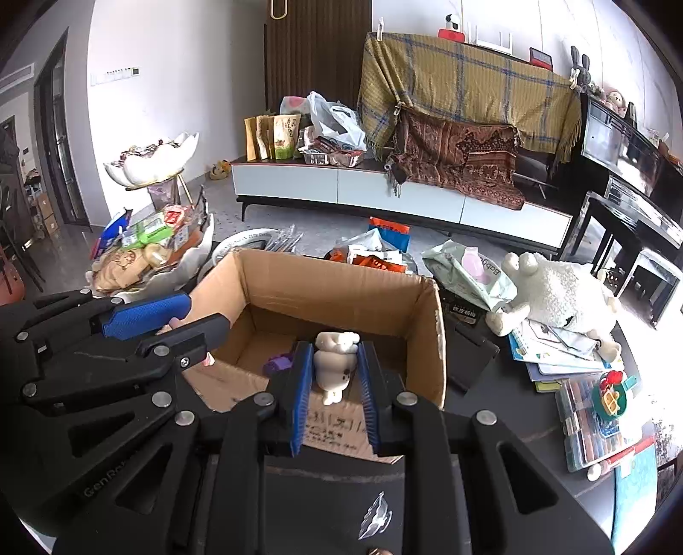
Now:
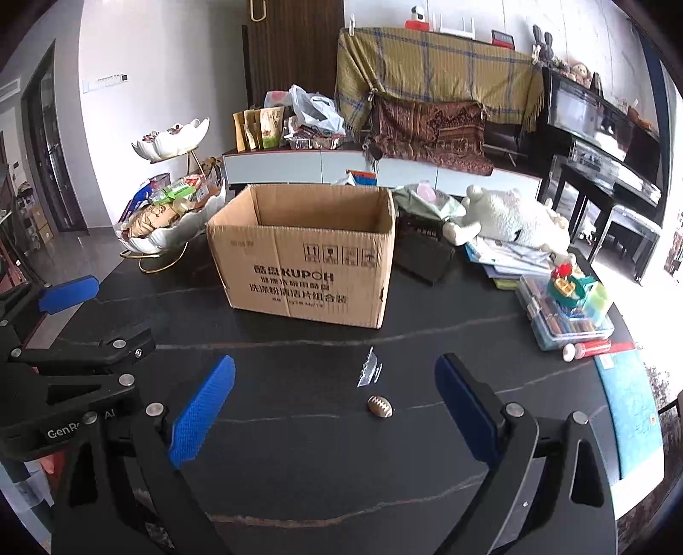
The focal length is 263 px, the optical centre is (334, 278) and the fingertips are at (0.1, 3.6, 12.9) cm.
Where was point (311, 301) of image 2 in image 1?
[310, 439]
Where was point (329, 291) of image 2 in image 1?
[335, 440]
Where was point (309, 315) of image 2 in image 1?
[306, 444]
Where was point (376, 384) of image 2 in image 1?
[382, 534]
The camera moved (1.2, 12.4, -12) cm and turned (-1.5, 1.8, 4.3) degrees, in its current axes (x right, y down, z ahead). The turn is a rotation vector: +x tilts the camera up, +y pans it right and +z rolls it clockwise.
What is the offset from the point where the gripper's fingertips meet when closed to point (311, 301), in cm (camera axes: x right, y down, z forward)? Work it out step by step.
Match in image 1: (310, 439)
Lens distortion: too large to triangulate
Estimated depth ~ 34.8 cm
Right of the camera = (x - centre x) * depth / focal length = (311 - 334) * 34.8 / 263 = -3.0 cm
Down from the camera = (y - centre y) * depth / focal length = (301 - 278) * 34.8 / 263 = 3.0 cm
Offset = (right, down, depth) - fingertips = (-3.0, 3.0, 34.8) - (0.1, 3.6, 12.9) = (-3.1, -0.6, 21.9) cm
Between the fingers? no
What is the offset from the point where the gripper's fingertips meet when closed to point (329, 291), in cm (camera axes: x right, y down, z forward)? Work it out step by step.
Match in image 1: (335, 440)
Lens distortion: too large to triangulate
Estimated depth ~ 32.8 cm
Right of the camera = (x - centre x) * depth / focal length = (329 - 334) * 32.8 / 263 = -0.6 cm
Down from the camera = (y - centre y) * depth / focal length = (291 - 278) * 32.8 / 263 = 1.6 cm
Offset = (right, down, depth) - fingertips = (-0.6, 1.6, 32.8) - (0.1, 3.6, 12.9) = (-0.7, -2.0, 19.9) cm
Between the fingers? no
